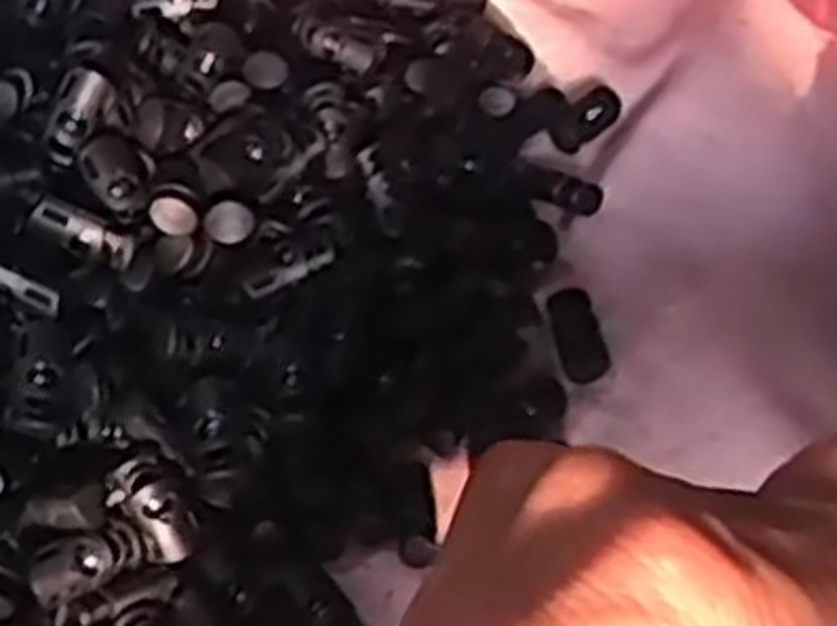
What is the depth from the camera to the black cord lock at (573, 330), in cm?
38.6
